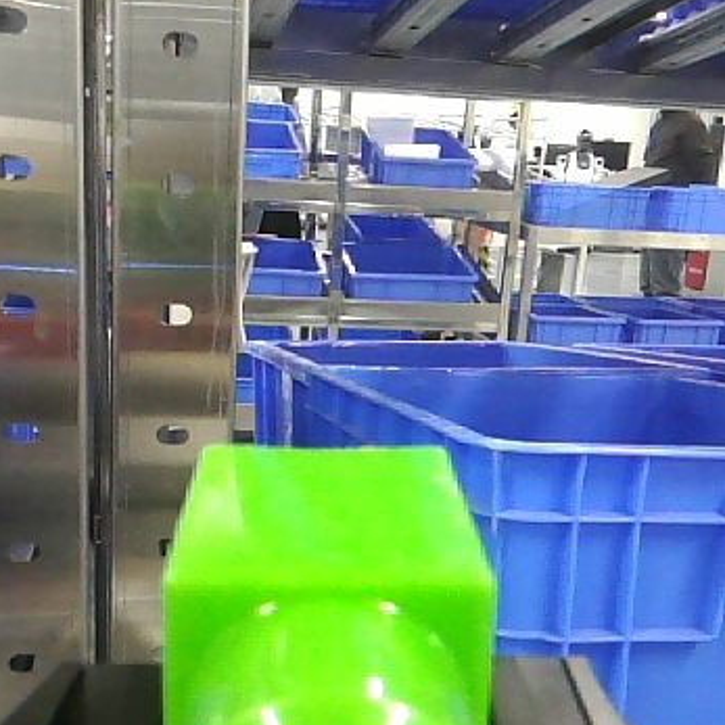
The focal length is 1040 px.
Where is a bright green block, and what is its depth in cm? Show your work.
Location: (331, 586)
Opposite edges: (166, 714), (487, 714)
Span in the image = 487 - 166 = 321 px
Real span ~ 2.8 cm
Distance from the camera = focal length * real span / span in the image = 1040 * 2.8 / 321 = 9.1 cm
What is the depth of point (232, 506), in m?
0.103
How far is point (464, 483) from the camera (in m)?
0.433
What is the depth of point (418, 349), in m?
0.949
